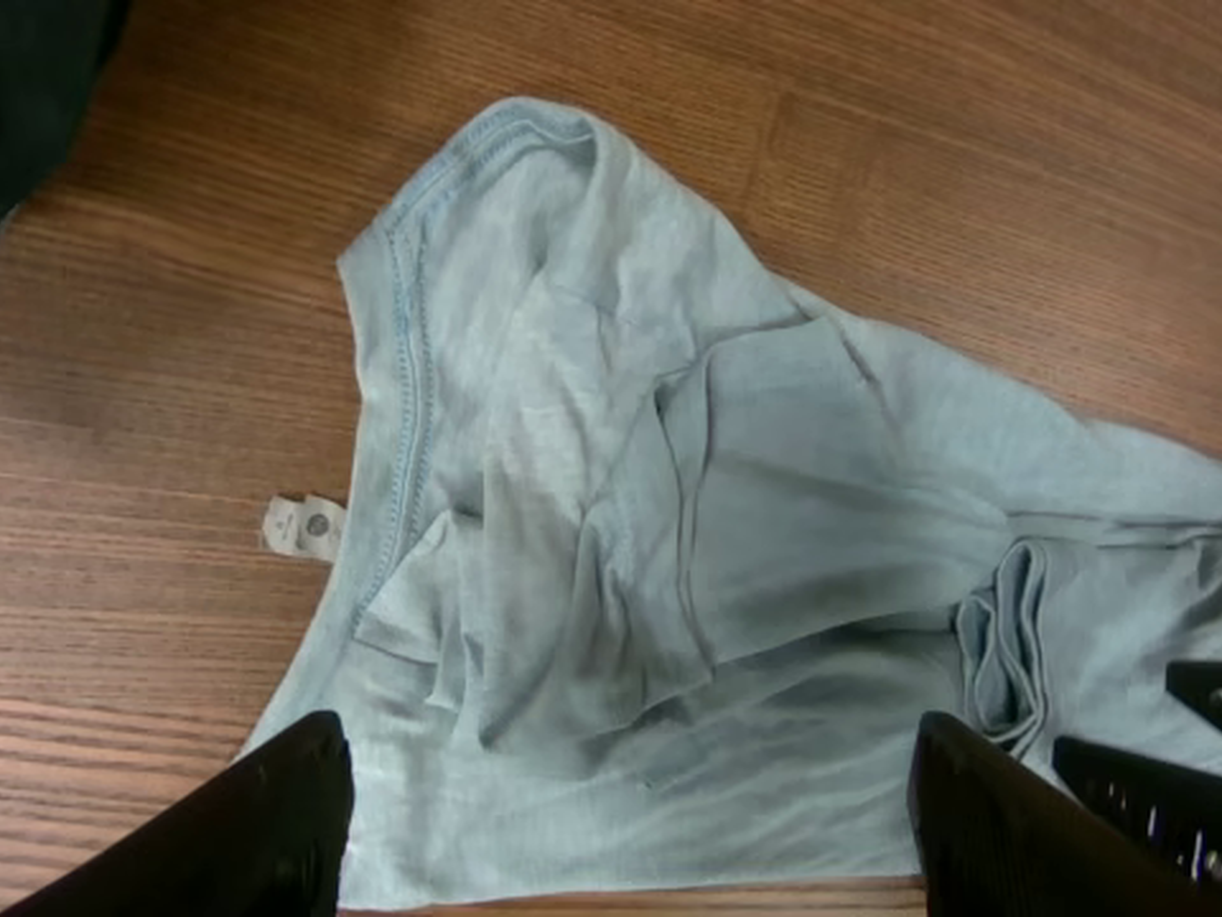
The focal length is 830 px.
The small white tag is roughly 2.1 cm across.
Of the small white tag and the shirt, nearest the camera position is the small white tag.
